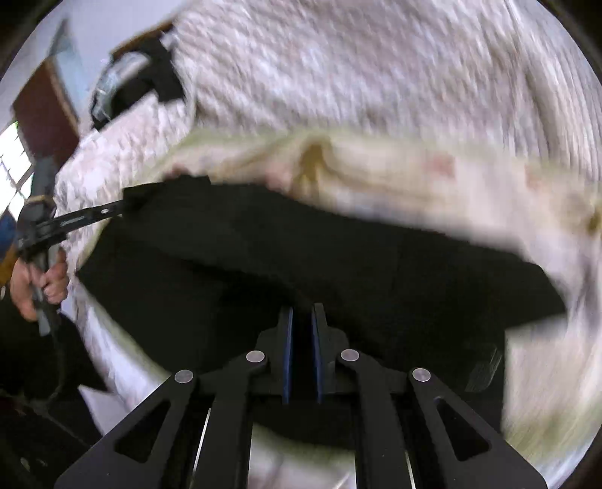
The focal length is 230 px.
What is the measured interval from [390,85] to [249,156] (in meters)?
0.302

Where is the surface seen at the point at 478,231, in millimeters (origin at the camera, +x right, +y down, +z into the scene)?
(190, -23, 192)

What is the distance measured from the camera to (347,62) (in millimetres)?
338

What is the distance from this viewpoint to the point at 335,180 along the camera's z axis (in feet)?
0.949

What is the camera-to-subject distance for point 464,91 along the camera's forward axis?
0.879 ft

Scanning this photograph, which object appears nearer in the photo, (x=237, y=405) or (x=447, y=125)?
(x=237, y=405)

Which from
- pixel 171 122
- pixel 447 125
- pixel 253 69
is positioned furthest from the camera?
pixel 171 122

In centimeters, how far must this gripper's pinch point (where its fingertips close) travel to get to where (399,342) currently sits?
6.6

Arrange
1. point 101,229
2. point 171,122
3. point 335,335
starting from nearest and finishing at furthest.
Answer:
point 335,335 < point 101,229 < point 171,122

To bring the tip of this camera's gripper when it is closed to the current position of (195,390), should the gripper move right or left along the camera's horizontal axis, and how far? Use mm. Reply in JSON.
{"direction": "left", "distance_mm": 35}

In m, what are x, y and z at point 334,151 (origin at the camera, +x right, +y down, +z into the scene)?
(0.055, -0.158, 0.335)

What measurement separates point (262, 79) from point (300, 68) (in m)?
0.094

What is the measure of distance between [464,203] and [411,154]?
12.7 cm

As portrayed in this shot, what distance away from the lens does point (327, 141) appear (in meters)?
0.354

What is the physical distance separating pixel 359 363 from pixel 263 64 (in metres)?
0.571

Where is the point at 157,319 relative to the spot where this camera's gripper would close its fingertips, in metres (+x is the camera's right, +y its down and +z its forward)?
(-0.126, 0.023, 0.041)

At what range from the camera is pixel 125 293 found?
19.7cm

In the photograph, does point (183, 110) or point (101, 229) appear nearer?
point (101, 229)

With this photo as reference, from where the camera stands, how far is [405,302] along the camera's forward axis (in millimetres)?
148

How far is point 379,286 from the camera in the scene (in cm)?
15.8

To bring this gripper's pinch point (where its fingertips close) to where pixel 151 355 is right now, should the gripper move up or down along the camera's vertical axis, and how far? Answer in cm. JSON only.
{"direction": "down", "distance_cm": 5.0}

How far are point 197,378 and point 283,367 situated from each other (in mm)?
31

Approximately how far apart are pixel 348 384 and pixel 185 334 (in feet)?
0.453

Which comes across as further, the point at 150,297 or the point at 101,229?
the point at 101,229

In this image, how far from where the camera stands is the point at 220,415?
49 millimetres

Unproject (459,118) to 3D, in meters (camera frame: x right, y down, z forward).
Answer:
(0.317, -0.266, 0.318)

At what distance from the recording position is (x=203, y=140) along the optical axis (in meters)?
0.475
